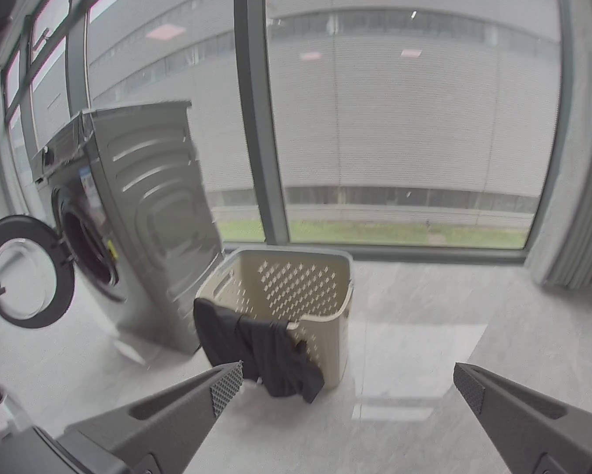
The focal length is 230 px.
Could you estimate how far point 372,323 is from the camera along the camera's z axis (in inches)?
31.33

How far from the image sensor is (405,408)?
0.49 metres

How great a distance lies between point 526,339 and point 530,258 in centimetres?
51.6

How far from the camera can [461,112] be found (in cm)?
75.9

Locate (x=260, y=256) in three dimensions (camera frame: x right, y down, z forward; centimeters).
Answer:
(-11.2, 6.0, 71.9)

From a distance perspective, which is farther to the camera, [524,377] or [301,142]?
[301,142]

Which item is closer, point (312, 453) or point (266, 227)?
point (312, 453)

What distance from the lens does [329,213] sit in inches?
46.74

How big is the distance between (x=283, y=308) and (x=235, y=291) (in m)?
0.19

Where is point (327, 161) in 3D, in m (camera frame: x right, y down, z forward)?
(0.141, -0.361, 1.053)

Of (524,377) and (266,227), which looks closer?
(524,377)

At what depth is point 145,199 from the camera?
2.007 feet

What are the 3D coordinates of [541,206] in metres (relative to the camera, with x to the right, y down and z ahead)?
(1.277, -0.190, 0.766)

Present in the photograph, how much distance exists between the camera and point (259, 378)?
21.89 inches

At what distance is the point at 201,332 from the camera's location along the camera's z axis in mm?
541

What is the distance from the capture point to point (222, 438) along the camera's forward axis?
50.6 centimetres

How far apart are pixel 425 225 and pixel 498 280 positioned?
0.48 meters

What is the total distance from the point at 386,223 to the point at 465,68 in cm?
83.2

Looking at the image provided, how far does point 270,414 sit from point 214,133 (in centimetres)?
124.0

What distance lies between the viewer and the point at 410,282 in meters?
0.96

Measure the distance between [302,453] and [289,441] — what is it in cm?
4.9

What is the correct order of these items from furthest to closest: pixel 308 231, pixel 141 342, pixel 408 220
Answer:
pixel 308 231
pixel 408 220
pixel 141 342

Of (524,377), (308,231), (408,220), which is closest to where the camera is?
(524,377)
